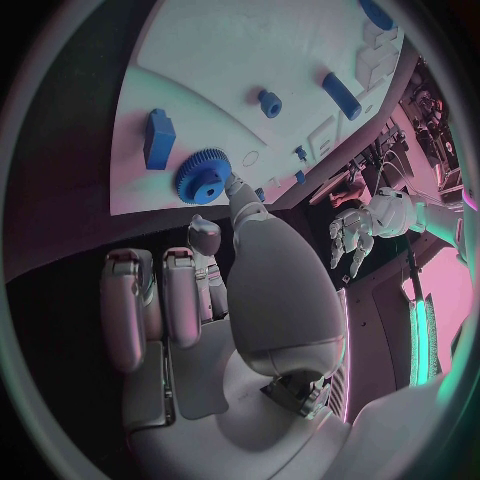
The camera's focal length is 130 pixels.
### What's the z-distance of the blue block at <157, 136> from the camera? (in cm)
5.2 cm

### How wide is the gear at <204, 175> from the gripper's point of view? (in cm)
5.5 cm

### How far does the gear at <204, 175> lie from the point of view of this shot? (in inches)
4.5 in

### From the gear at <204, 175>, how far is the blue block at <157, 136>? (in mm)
62 mm

